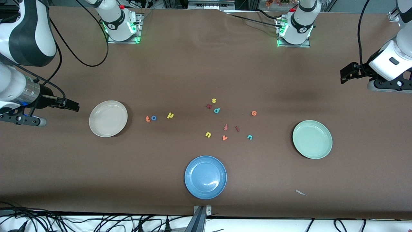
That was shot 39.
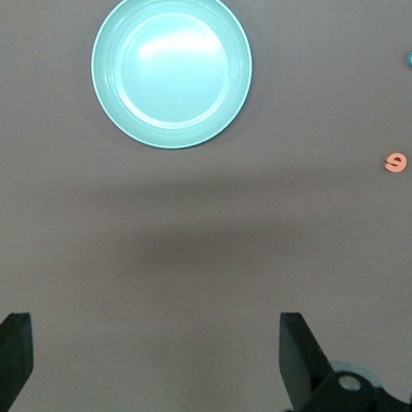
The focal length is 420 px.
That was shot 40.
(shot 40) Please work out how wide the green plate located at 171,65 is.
19.9cm or so.
